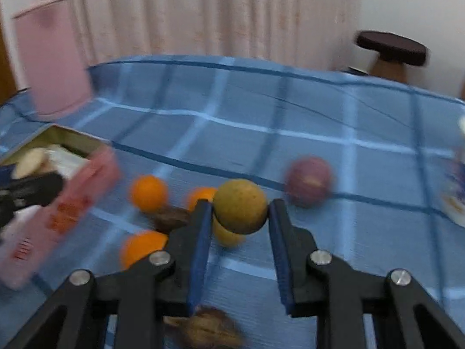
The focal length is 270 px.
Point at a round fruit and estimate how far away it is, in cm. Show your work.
Pixel: (240, 203)
Edges: (213, 206), (267, 206)
Size in the image = 267 - 213 = 54 px
True size ≈ 2.4 cm
Depth = focal length · true size / size in the image = 270 · 2.4 / 54 = 12.0 cm
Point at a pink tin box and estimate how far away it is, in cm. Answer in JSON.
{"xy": [29, 240], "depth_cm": 17.9}
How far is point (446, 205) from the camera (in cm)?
22.6
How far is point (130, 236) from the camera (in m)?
0.228
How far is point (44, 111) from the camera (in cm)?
42.4
